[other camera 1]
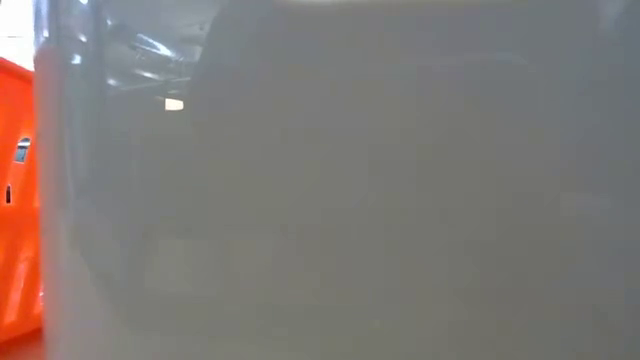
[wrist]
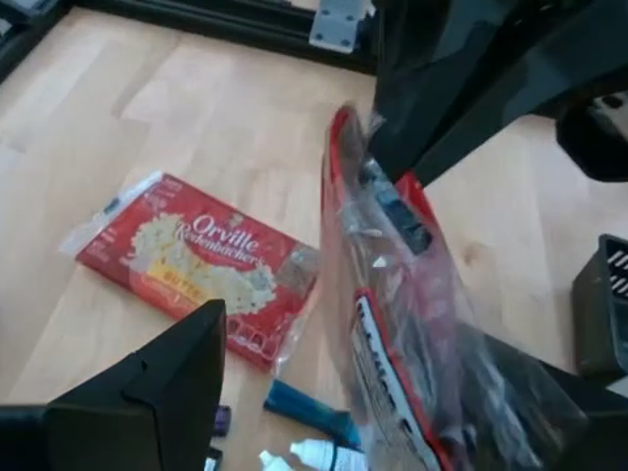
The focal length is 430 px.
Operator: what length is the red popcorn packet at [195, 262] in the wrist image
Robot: 17.2 centimetres
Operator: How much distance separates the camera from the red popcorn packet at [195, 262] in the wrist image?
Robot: 30.9 centimetres
